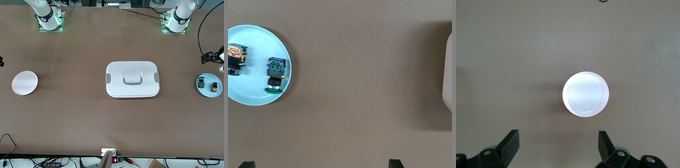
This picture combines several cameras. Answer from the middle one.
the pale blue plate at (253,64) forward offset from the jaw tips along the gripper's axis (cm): 36.1
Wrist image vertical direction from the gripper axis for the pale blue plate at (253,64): up
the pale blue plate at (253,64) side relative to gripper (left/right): left
